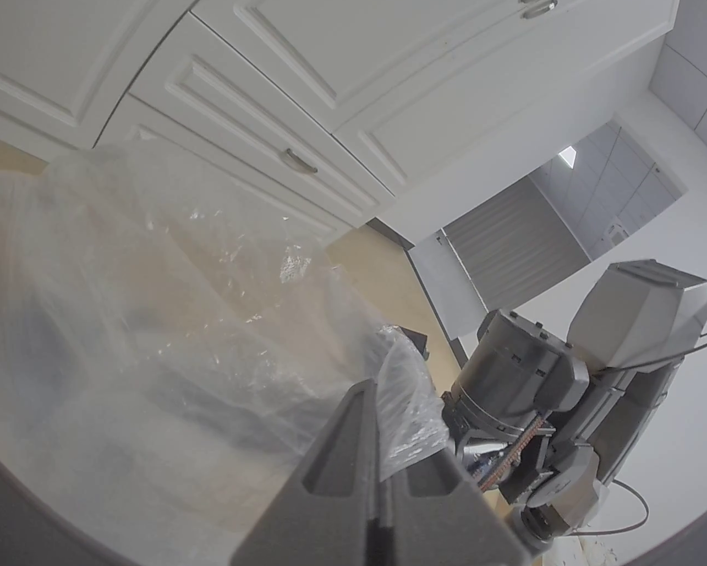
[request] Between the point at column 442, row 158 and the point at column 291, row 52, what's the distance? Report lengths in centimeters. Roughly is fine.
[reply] 58 cm
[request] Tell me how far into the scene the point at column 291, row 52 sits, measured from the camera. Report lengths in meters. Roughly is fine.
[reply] 0.41 m
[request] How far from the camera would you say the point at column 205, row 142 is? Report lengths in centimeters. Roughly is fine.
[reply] 52 cm
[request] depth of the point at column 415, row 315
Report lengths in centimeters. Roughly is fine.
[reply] 194 cm
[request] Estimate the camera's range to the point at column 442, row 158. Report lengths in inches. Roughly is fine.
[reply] 32 in
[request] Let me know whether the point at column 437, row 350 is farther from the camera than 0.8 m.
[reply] Yes
